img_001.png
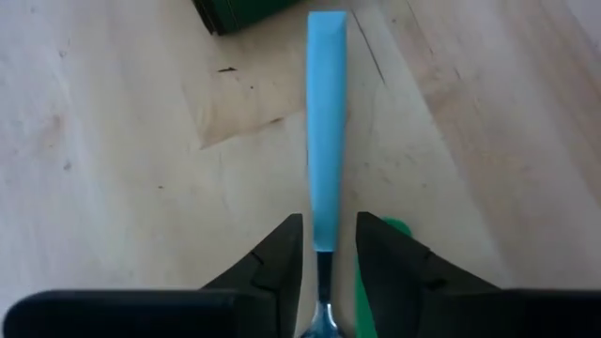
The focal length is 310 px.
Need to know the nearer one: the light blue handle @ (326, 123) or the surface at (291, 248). The surface at (291, 248).
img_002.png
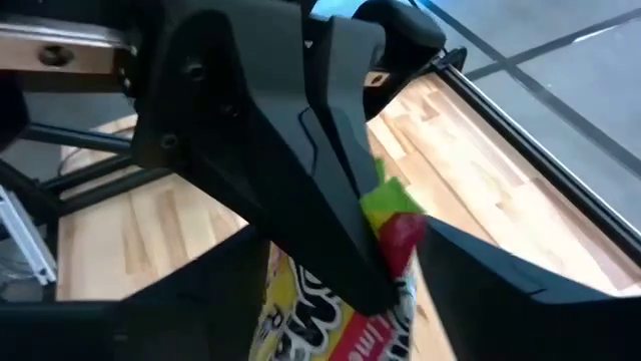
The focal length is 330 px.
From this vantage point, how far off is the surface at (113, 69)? 78 millimeters.
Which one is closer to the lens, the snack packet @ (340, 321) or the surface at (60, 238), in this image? The snack packet @ (340, 321).
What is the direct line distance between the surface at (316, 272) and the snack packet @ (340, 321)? 18 millimeters.
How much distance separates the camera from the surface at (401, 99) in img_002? 615 millimeters.
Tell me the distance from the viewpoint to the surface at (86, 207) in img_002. 542 millimeters.
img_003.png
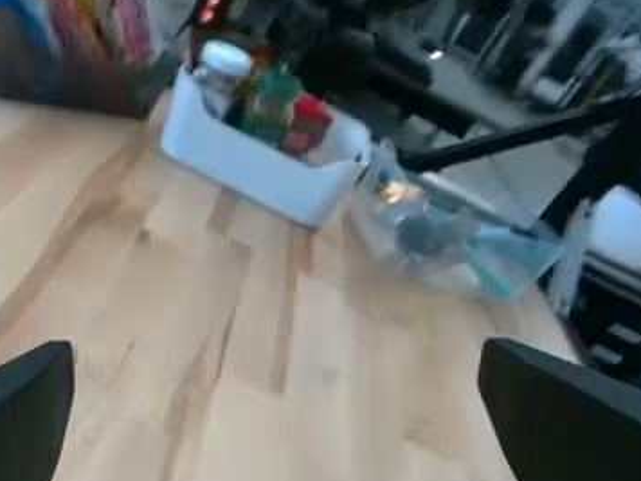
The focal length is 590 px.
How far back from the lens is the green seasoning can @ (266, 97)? 523 millimeters.
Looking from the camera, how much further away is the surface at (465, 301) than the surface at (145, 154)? 84 millimeters.
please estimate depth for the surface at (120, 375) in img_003 307 millimeters.
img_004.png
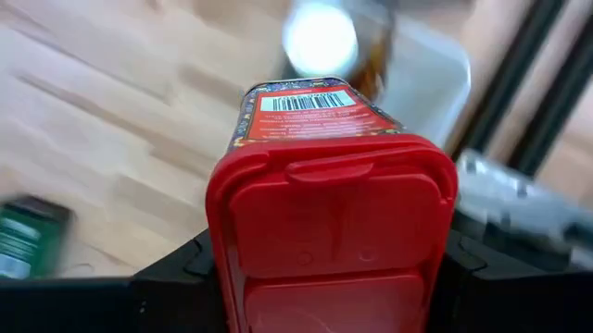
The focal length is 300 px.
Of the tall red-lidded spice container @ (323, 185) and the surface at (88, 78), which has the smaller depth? The tall red-lidded spice container @ (323, 185).
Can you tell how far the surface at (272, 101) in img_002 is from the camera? 74 millimeters.
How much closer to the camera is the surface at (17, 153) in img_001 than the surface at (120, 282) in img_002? 339 millimeters.
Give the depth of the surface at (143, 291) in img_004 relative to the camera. 38 millimeters.
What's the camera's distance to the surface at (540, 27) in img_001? 126 millimeters.
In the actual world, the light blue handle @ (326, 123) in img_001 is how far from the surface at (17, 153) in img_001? 125 millimeters.
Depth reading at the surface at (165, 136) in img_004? 308 millimeters.
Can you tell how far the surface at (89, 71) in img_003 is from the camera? 514 millimeters.
